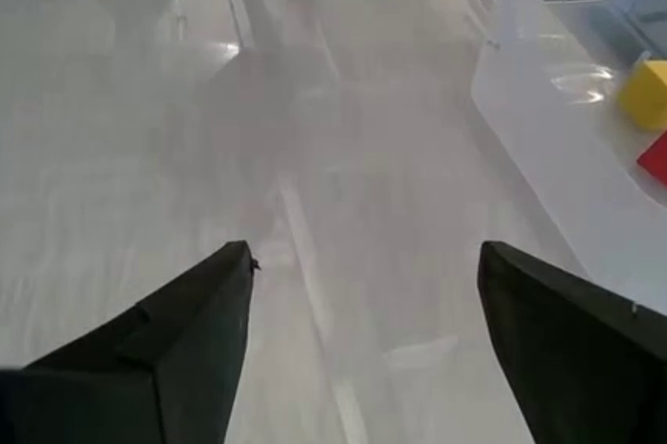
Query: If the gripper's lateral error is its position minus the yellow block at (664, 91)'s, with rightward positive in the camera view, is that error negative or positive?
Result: negative
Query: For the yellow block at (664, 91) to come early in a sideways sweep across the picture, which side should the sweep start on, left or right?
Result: right
